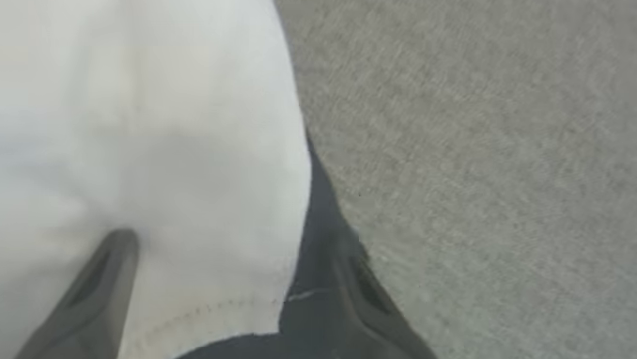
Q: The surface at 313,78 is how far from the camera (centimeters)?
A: 12.0 centimeters
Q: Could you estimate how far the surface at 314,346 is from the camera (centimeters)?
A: 11.1 centimeters
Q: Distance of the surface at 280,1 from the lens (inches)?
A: 4.7 inches
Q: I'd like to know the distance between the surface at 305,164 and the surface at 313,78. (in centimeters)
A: 2.6 centimeters
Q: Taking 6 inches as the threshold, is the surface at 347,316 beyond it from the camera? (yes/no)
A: no
